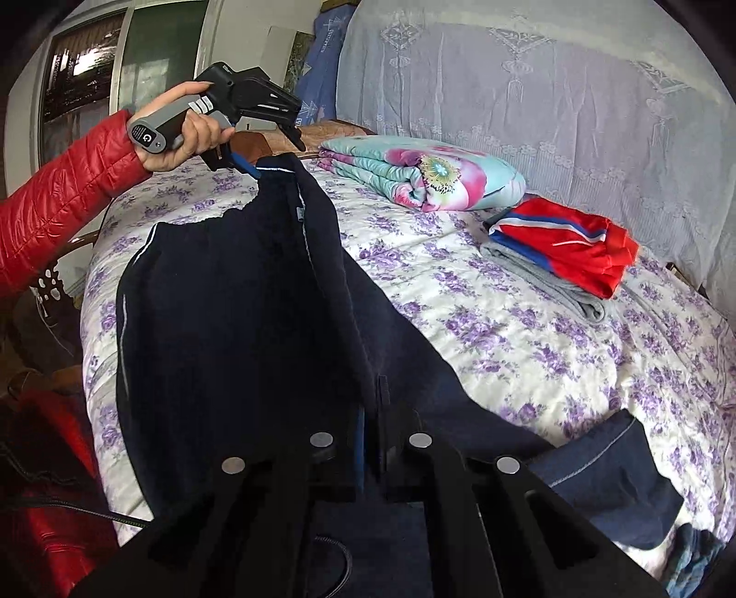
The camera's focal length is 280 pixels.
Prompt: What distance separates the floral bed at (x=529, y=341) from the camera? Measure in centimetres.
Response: 27.9 centimeters

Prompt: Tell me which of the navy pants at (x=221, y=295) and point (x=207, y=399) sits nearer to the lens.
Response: point (x=207, y=399)

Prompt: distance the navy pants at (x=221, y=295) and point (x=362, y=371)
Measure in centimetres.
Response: 18.5 centimeters

